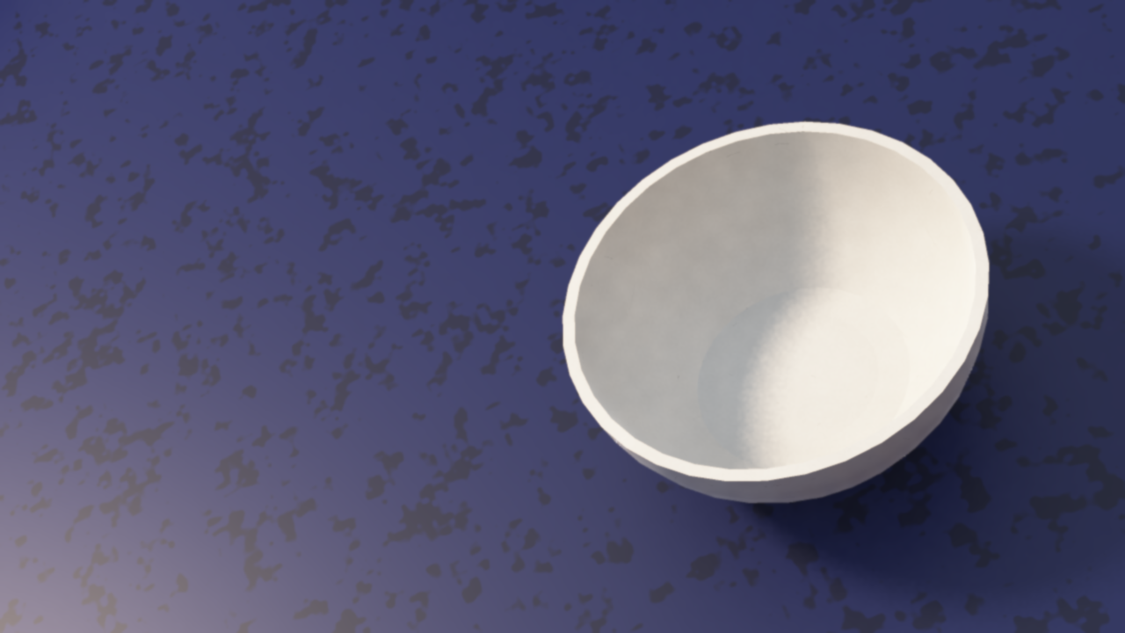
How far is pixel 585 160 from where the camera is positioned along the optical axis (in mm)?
537

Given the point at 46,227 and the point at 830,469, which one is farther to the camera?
the point at 46,227

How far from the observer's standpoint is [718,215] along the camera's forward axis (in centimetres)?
47.8

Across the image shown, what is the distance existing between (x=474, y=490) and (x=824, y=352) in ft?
0.329

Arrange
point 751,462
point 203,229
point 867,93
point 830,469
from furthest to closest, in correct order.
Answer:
point 203,229, point 867,93, point 751,462, point 830,469

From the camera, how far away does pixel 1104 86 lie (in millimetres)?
493

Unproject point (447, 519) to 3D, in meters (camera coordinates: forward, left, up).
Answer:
(0.481, 0.031, -0.054)

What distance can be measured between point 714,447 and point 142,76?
274 mm

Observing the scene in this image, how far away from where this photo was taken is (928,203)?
0.448 m

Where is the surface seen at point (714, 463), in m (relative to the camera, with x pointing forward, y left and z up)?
(0.452, -0.038, -0.037)

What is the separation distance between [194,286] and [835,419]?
0.701 feet

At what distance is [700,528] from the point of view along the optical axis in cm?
45.5

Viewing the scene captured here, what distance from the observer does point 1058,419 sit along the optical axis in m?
0.441

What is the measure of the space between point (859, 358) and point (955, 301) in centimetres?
3.2

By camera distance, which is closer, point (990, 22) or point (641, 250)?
point (641, 250)

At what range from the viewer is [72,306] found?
0.571 m

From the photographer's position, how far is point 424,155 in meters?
0.560
